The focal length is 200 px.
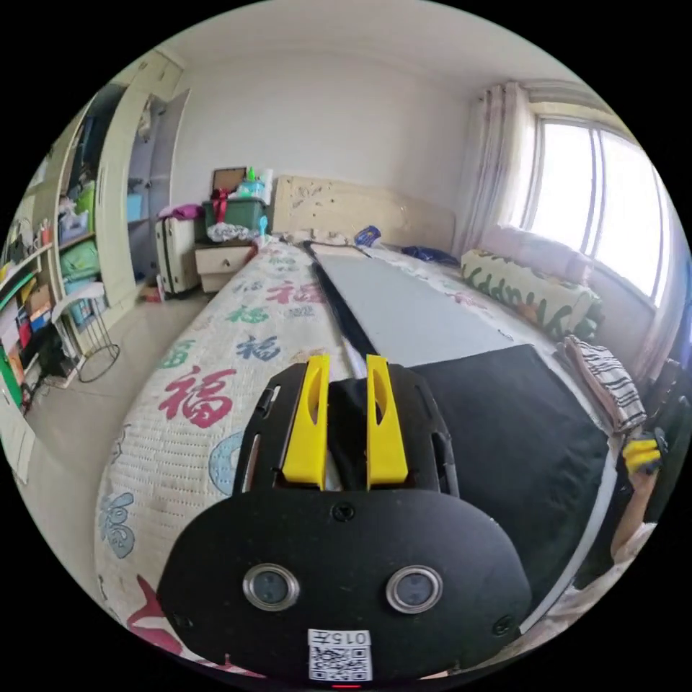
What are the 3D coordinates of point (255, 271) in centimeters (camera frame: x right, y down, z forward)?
(-59.1, -51.3, 115.3)

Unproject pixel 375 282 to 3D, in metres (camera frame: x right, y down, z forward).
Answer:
(0.152, -0.398, 1.122)

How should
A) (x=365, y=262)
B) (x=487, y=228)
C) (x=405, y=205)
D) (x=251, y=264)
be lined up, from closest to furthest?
1. (x=251, y=264)
2. (x=365, y=262)
3. (x=487, y=228)
4. (x=405, y=205)

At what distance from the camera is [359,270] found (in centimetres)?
132.3

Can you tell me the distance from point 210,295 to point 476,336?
277.2 cm

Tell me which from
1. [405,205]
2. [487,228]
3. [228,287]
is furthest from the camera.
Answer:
[405,205]

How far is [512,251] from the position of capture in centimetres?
145.7

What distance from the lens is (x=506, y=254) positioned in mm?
1537

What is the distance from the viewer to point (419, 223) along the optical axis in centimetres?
287.8

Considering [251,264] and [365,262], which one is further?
[365,262]

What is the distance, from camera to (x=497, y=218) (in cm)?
191.5

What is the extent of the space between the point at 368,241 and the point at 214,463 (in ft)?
10.063

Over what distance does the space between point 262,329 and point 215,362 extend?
7.55 inches

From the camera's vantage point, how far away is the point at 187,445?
0.869ft

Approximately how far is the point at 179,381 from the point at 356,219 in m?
3.152

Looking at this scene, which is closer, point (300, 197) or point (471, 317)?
point (471, 317)

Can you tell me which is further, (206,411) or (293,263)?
(293,263)

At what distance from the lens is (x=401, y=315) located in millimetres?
777

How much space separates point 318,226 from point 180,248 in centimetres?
193.7

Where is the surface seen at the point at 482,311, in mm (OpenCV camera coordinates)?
(837, -258, 1094)

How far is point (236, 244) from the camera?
190.8cm

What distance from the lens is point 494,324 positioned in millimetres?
940

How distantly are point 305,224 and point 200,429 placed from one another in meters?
3.021
